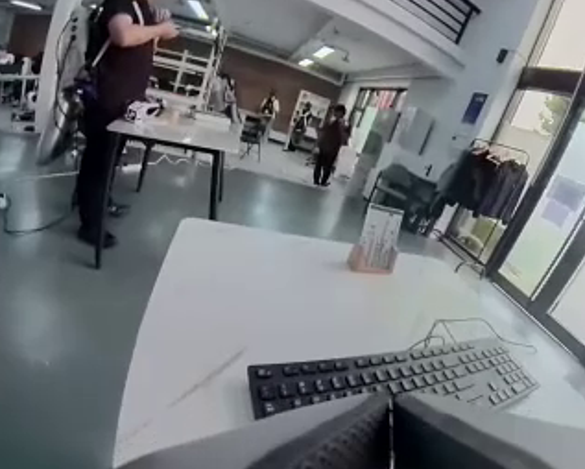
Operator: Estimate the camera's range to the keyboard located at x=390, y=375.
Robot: Approx. 29.1 cm.
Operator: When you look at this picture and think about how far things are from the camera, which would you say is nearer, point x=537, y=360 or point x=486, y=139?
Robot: Point x=537, y=360.
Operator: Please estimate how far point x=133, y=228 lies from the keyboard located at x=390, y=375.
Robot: Approx. 200.1 cm.
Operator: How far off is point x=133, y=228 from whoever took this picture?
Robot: Approx. 189.1 cm.
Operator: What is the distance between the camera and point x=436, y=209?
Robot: Approx. 328.9 cm.
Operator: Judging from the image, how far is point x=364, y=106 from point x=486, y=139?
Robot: Approx. 349.8 cm.
